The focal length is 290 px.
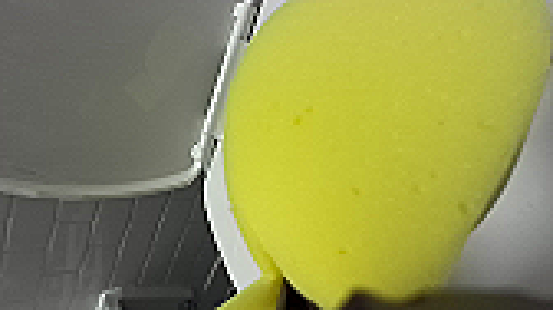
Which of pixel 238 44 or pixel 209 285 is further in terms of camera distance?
pixel 209 285

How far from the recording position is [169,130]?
1.263 ft

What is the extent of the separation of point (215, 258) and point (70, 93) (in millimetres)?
753

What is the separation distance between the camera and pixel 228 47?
36.5 centimetres

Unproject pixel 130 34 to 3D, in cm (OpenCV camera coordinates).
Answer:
(-16.6, -14.7, 34.3)

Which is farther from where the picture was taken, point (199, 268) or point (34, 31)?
point (199, 268)

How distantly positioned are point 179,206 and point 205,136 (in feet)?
1.54

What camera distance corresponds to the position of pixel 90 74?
0.34 m

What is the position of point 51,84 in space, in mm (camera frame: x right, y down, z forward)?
(-249, -84, 327)

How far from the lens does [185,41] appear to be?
0.36 metres

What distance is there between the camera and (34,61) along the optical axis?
1.031 feet

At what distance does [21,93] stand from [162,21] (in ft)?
0.58

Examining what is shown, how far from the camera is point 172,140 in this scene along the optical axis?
38.9 centimetres

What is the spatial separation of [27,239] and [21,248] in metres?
0.03

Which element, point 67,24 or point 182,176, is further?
point 182,176

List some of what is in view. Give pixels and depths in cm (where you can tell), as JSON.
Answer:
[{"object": "upright lid", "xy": [100, 90], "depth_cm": 34.8}, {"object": "sponge", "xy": [380, 150]}]

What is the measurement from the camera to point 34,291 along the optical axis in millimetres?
702

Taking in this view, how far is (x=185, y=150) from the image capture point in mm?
397
